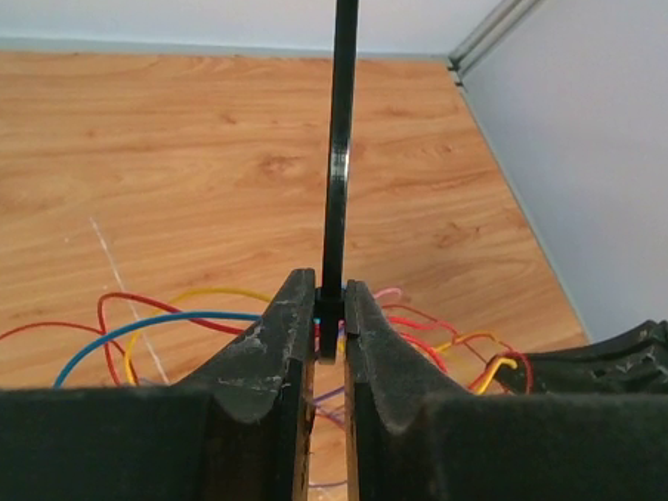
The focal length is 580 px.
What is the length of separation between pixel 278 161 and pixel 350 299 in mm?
531

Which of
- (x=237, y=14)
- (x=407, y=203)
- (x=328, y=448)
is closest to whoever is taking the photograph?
(x=328, y=448)

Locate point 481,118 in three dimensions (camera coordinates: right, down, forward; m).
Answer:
(0.239, -0.214, 0.930)

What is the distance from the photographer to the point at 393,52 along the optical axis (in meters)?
0.847

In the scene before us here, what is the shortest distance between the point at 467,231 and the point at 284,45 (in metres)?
0.338

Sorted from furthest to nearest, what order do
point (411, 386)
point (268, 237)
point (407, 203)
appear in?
point (407, 203)
point (268, 237)
point (411, 386)

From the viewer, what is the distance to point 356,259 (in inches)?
25.13

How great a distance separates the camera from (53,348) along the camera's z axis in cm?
45.3

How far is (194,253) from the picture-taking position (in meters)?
0.545

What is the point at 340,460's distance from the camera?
533 millimetres

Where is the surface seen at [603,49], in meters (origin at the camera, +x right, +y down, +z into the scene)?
(0.360, -0.268, 0.754)

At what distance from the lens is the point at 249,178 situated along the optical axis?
0.612 metres

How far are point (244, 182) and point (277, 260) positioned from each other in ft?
0.302

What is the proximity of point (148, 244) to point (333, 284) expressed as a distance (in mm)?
423

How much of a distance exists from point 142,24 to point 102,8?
0.050m

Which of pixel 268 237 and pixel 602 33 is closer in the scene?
pixel 268 237

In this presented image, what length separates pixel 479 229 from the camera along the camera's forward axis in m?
0.759

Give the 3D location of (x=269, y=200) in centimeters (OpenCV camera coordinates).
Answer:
(-6.9, -5.4, 61.3)

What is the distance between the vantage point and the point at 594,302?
83.2 cm

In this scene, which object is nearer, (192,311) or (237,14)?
(192,311)

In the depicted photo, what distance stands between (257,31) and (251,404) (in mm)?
686

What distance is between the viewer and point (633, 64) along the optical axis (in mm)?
728
